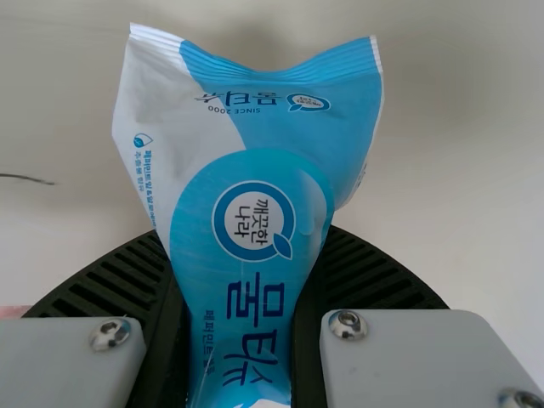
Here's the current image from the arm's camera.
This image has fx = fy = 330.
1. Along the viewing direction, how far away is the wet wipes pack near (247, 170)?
8.2 cm
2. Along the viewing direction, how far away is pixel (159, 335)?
7.4 cm
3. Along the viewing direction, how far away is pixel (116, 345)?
6.3 cm
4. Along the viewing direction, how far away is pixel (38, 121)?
13.9 cm
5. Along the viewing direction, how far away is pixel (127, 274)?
9.0 cm
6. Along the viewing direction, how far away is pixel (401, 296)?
8.3 cm
